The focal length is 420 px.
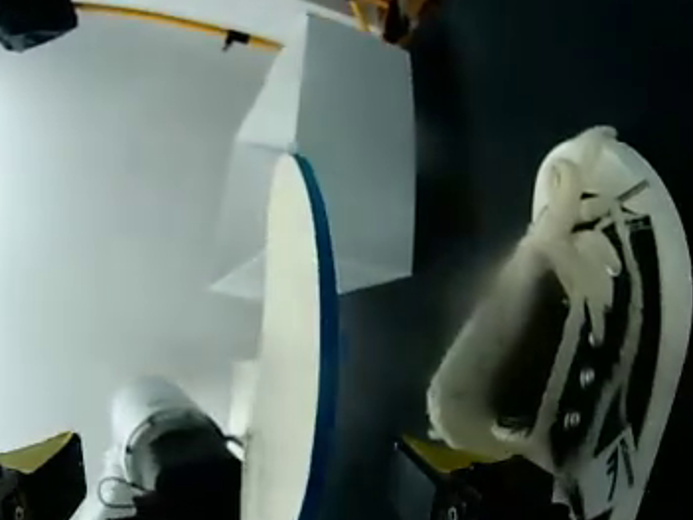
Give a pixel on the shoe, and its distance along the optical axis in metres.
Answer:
[585, 341], 0.148 metres

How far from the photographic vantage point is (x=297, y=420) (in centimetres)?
12.3

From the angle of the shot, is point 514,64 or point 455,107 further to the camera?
point 455,107

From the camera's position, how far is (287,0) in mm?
1869

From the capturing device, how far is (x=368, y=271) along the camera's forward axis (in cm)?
42.8

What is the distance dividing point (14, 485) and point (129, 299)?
1.511m

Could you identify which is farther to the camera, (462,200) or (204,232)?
(204,232)

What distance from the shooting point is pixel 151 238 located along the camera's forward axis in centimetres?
145.7

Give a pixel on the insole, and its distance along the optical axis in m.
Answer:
[295,398], 0.127 m

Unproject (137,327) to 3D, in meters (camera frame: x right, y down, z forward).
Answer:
(-0.756, 0.242, 1.373)

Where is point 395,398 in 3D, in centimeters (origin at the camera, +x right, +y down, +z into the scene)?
(5.2, 13.1, 39.1)

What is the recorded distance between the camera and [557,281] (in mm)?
186

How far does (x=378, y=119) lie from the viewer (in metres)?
0.437

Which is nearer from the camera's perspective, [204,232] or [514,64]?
[514,64]

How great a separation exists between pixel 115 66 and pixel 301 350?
6.273 feet

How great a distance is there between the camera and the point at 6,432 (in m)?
1.067

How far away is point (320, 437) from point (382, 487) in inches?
12.23

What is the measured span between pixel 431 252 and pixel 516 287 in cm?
20.5

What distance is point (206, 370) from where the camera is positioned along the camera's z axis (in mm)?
1448
